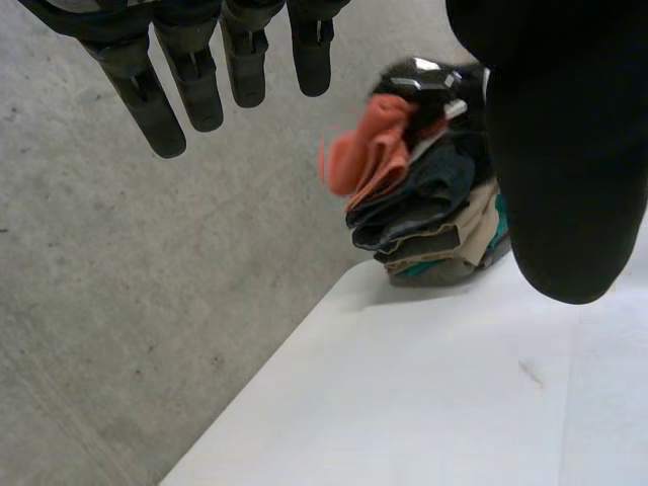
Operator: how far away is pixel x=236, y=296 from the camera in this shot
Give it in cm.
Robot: 77.2cm
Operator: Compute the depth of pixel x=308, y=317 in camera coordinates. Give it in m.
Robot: 0.871m
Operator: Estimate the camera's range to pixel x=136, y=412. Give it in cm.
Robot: 59.8cm
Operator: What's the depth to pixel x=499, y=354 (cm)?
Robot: 44.4cm
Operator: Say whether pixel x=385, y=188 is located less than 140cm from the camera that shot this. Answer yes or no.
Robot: yes
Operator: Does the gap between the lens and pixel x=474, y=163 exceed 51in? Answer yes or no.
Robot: no
